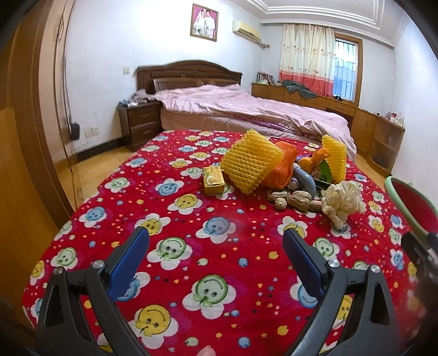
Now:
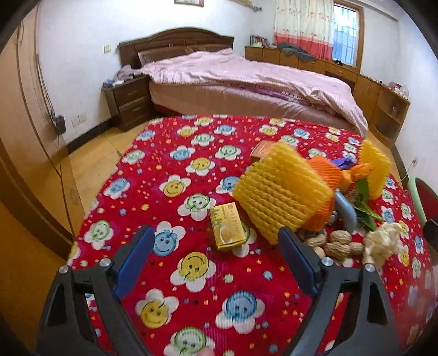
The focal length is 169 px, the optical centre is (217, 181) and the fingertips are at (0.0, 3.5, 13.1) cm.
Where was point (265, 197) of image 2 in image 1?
[239, 161]
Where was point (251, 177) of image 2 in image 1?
[231, 152]
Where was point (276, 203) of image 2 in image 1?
[246, 163]
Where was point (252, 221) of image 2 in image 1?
[231, 179]
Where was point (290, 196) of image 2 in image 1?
[255, 158]
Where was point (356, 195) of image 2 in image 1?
[320, 176]
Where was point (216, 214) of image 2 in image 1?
[206, 170]
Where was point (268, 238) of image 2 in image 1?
[241, 187]
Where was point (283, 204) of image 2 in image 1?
[250, 163]
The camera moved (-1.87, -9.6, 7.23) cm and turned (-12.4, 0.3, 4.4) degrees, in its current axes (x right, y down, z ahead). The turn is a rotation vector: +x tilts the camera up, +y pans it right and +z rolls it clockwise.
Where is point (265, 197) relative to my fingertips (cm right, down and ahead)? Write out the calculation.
Same point in image 1: (239, 161)
Lens distortion: small
Corrected for the turn = (239, 161) rotated by (12.4, -0.3, -4.4) degrees = (236, 121)
Disparity in y = 121 - 197 = -76 px
Pixels from centre = 121 - 181 = -60 px
Depth = (focal length · move down - pixels from centre · move ahead) / disparity = (169 · (-9.6) - (-60) · 7.23) / (-76) = (-1622.4 - (-433.8)) / (-76) = -1188.6 / (-76) = 15.6 cm
Right of the camera ≈ 4.7 cm
Down from the camera ≈ 1.6 cm
Offset = (right, down, depth) - fingertips = (4.7, 1.6, 15.6) - (0.0, 3.5, 13.1) = (4.7, -1.9, 2.5) cm
Between the fingers? no
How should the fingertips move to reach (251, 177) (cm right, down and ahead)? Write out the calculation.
Same point in image 1: (231, 152)
Lens distortion: small
Corrected for the turn = (231, 152) rotated by (12.4, -0.3, -4.4) degrees = (227, 111)
Disparity in y = 111 - 177 = -66 px
Pixels from centre = 111 - 181 = -70 px
Depth = (focal length · move down - pixels from centre · move ahead) / disparity = (169 · (-9.6) - (-70) · 7.23) / (-66) = (-1622.4 - (-506.1)) / (-66) = -1116.3 / (-66) = 16.9 cm
Right of the camera ≈ 3.5 cm
Down from the camera ≈ -0.3 cm
Offset = (right, down, depth) - fingertips = (3.5, -0.3, 16.9) - (0.0, 3.5, 13.1) = (3.5, -3.8, 3.8) cm
Between the fingers? no
